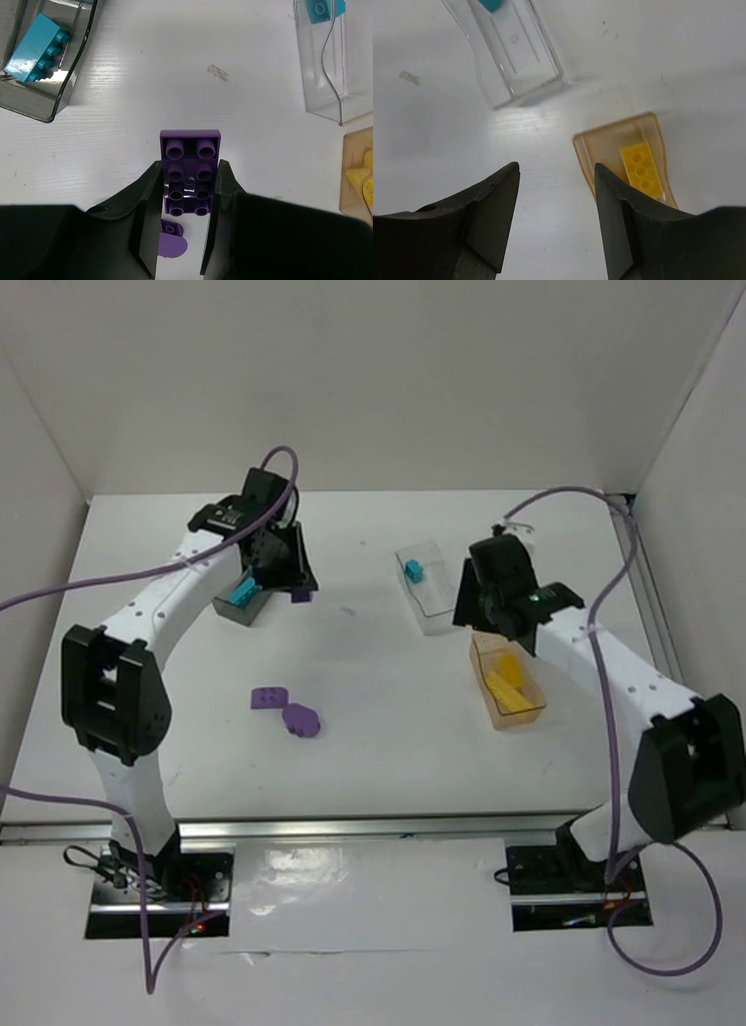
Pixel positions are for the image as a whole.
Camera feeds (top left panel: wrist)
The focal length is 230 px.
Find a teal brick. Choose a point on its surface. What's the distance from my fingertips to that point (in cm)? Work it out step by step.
Where the fingertips would meet: pixel (177, 167), depth ≈ 14.9 cm
Teal brick: pixel (37, 48), depth ≈ 20.9 cm
Forward = object depth − fingertip depth = 20.9 − 14.9 = 6.0 cm
Right of the fingertips ≈ -13.2 cm
Down from the fingertips ≈ -10.3 cm
Straight-line distance = √(forward² + right² + down²) = √(6.0² + (-13.2)² + (-10.3)²) = 17.8 cm
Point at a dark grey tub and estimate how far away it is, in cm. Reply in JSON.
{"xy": [61, 94], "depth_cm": 19.9}
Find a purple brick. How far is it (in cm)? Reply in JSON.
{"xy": [190, 158], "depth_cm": 12.6}
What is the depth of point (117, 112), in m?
0.28
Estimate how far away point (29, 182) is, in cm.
28.0
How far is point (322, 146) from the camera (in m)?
0.36
